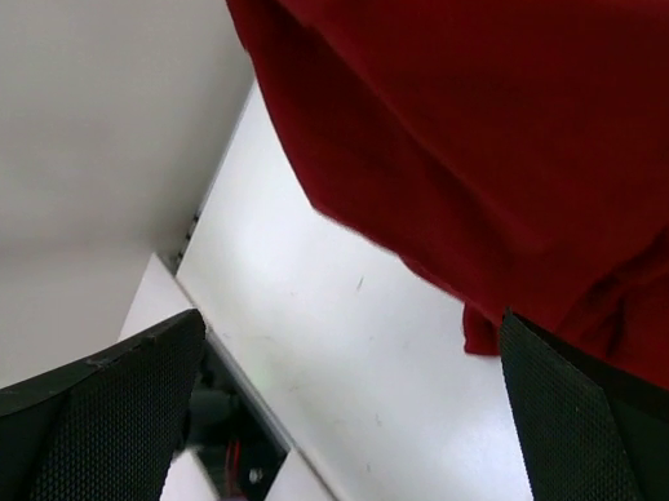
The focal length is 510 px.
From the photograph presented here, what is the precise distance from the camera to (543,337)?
0.385 feet

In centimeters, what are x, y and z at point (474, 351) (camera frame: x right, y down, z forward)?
(10.2, 7.4, 36.1)

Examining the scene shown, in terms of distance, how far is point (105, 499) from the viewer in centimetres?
9.9

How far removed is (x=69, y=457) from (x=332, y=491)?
1.311 feet

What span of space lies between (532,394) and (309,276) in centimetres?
40.4

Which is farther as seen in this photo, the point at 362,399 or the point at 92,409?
the point at 362,399

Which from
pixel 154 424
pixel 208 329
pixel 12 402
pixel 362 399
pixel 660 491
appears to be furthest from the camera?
pixel 208 329

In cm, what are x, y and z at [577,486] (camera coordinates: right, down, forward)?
(4.5, 4.4, 9.0)

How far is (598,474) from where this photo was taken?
0.268ft

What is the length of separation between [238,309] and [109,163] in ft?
0.830

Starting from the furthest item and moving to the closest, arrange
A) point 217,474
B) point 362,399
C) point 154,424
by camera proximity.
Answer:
point 217,474 → point 362,399 → point 154,424

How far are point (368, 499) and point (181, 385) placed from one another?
332mm

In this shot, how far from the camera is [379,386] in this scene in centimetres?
42.5

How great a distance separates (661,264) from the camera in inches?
9.20

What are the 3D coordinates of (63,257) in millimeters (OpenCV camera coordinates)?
(-350, 9, 678)

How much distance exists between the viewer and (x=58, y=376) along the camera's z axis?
100mm

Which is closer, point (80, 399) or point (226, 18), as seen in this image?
point (80, 399)

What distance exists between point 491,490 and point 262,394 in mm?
269

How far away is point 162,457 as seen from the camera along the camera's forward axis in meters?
0.124

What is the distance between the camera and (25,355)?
709 millimetres

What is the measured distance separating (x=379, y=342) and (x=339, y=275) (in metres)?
0.082

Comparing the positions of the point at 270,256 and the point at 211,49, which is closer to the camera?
the point at 270,256

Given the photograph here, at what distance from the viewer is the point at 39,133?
1.955 ft
